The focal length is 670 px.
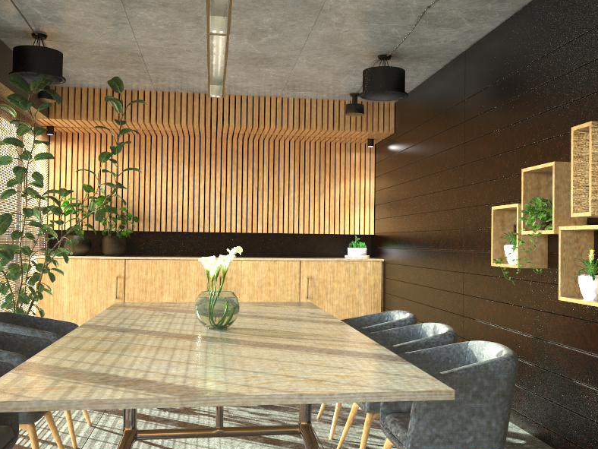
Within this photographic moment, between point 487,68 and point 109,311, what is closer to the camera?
point 109,311

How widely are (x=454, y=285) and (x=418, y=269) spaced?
4.08 ft

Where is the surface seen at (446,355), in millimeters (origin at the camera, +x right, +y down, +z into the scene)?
(887, 789, 4008)

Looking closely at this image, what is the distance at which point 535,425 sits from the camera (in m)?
5.21

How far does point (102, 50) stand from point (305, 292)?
4.40 m

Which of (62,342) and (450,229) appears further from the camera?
(450,229)

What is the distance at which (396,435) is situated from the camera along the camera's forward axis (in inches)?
143

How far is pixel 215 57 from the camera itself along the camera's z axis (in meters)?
5.10

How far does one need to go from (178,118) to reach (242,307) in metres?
3.98

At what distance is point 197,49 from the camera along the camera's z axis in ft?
23.1

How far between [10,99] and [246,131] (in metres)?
3.54

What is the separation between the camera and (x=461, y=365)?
13.1ft

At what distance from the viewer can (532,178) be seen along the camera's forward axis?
4983 millimetres

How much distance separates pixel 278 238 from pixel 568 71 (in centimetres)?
633

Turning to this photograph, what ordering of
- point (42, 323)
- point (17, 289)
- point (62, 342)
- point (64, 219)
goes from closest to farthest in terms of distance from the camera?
point (62, 342)
point (42, 323)
point (17, 289)
point (64, 219)

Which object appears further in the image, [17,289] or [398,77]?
[17,289]

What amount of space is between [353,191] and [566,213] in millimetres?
6108

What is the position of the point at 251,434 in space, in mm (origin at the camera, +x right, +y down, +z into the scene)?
(-228, 1014, 3252)

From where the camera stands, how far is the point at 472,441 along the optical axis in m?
3.44

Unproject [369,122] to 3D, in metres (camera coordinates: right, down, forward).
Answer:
(1.00, -1.43, 9.43)

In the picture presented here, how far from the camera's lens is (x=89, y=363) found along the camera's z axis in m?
3.17

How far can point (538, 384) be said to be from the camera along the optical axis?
204 inches

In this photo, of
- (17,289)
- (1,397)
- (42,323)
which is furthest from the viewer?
(17,289)
